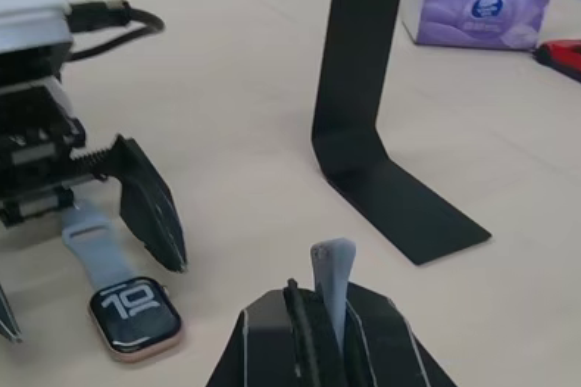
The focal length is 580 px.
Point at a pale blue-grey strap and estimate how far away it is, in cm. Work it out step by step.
Pixel: (88, 233)
Opposite edges: (74, 254), (114, 234)
Apparent span = sqrt((114 - 74)^2 + (254 - 234)^2) = 45 px
True span ≈ 2.3 cm
Depth = focal length * true span / apparent span = 580 * 2.3 / 45 = 29.6 cm
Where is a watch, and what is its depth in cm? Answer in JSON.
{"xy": [134, 314], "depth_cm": 25.4}
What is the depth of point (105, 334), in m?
0.246
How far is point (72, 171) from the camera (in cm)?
27.5
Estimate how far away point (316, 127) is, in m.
0.365
